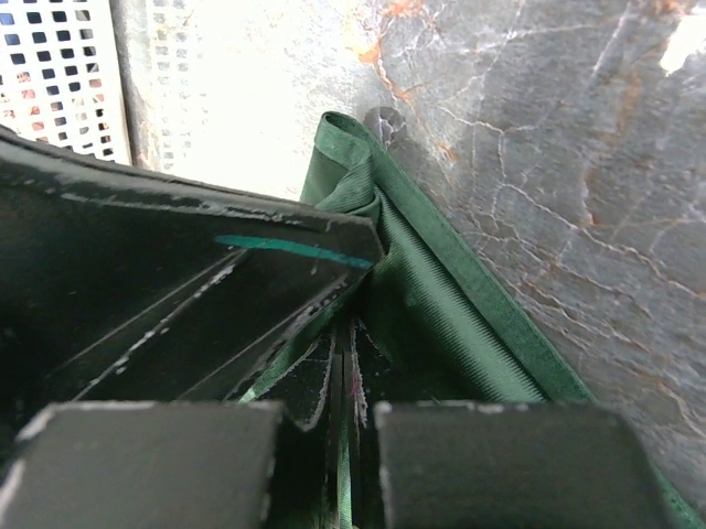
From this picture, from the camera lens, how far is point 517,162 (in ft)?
0.290

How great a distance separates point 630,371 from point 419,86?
7.6 cm

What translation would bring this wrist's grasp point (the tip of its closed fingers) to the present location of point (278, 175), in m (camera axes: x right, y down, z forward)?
(-0.027, -0.056, 0.021)

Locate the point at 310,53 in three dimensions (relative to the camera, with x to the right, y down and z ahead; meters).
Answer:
(-0.012, -0.065, 0.132)

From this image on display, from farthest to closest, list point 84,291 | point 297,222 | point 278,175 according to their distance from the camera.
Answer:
point 278,175
point 297,222
point 84,291

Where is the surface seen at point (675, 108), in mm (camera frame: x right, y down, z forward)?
(49, -24, 65)

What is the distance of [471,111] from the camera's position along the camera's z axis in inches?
3.68

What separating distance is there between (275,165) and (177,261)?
3.74 inches

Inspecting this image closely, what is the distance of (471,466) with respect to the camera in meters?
0.031

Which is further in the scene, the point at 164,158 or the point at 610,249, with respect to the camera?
the point at 164,158

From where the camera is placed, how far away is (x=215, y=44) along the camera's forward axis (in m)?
0.181

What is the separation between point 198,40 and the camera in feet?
0.637

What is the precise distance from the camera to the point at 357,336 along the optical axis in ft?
0.399

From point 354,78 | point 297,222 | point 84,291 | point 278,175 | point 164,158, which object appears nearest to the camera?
point 84,291

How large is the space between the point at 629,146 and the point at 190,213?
7.9 cm

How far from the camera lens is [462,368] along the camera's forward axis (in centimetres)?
10.9

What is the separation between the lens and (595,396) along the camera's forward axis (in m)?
0.089

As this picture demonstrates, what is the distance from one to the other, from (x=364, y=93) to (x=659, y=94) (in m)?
0.071

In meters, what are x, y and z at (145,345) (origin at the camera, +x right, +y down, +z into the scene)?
(-0.039, 0.015, 0.082)

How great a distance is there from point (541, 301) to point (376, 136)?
0.200 ft

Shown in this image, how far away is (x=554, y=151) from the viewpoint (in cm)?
8.2

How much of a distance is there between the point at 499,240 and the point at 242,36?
0.419 ft

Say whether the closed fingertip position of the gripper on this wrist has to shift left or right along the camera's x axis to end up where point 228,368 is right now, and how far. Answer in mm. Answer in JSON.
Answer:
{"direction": "left", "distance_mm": 25}

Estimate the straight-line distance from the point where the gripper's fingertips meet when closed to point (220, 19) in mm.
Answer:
132

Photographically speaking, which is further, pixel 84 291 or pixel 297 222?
pixel 297 222

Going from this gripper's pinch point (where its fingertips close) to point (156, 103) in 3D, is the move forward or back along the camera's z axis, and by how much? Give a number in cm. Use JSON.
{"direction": "forward", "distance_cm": 12.1}
